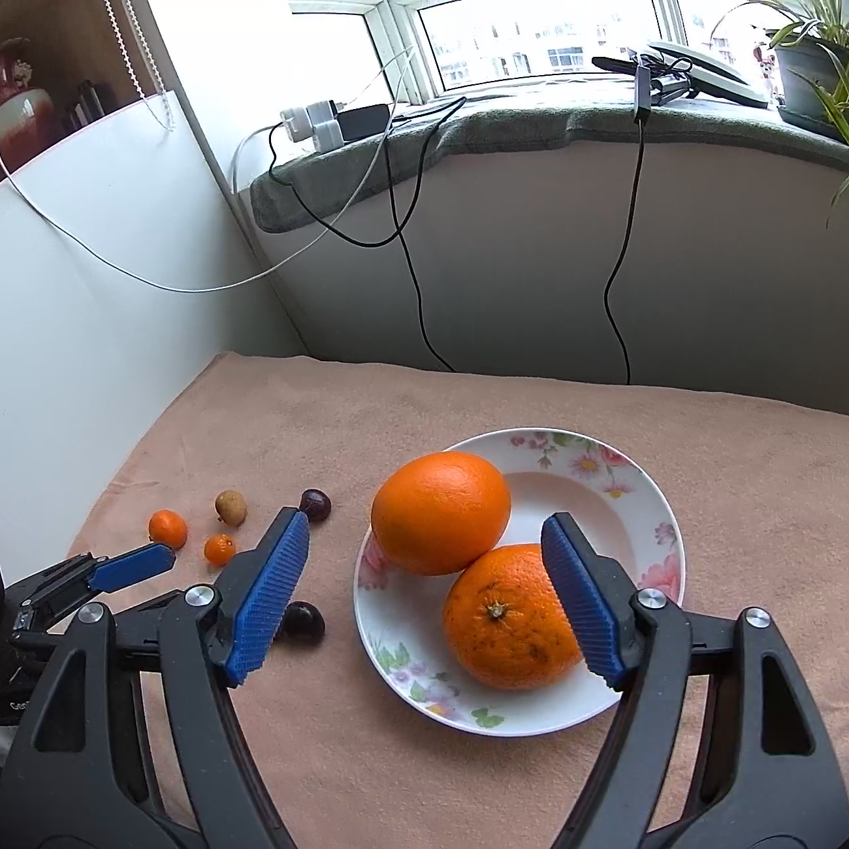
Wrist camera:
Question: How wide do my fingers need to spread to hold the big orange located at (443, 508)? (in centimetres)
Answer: ~7 cm

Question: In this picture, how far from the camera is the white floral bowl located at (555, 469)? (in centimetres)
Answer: ~24 cm

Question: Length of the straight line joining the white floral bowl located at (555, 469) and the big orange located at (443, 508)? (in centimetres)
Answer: ~9 cm

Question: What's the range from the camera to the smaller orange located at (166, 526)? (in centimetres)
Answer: ~29 cm

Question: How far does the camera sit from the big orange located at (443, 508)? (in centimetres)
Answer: ~18 cm

